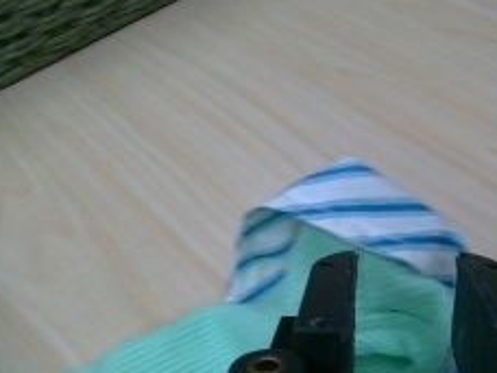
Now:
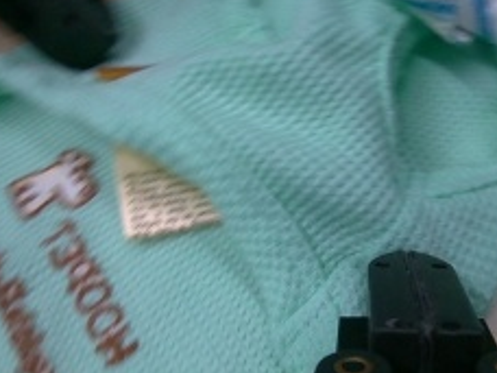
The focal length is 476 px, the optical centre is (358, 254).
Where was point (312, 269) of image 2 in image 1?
out of view
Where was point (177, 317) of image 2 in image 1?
out of view
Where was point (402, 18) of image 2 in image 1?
hidden
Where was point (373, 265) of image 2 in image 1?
on the gripper
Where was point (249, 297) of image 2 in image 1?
out of view
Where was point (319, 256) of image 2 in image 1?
out of view
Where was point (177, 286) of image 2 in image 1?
out of view
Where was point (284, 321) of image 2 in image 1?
out of view
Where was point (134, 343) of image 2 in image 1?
out of view
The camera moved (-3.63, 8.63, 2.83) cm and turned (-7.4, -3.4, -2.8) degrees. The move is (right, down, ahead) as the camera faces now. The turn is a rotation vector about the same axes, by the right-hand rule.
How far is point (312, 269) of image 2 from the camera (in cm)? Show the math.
In image 1: out of view, so can't triangulate
Depth ~ 9.7 cm
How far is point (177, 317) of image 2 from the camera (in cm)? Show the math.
In image 1: out of view, so can't triangulate
Depth ~ 9.6 cm
